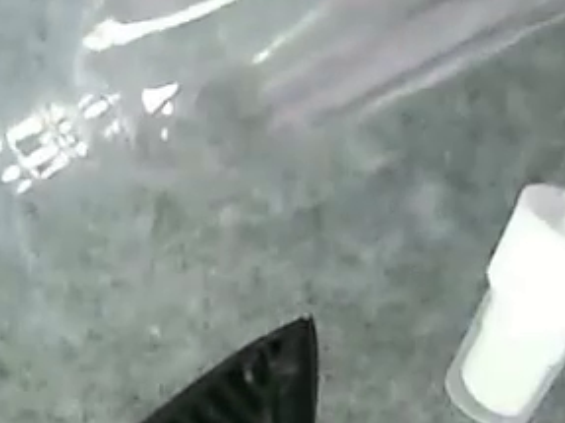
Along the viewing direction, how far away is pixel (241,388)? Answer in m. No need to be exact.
Approx. 0.12 m
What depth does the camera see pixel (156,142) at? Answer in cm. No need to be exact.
Approx. 16 cm
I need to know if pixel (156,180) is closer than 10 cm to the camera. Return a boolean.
False
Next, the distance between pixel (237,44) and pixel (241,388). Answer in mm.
Approx. 62 mm
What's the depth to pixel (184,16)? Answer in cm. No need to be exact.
Approx. 15 cm
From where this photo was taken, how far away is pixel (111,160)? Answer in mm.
Approx. 164 mm
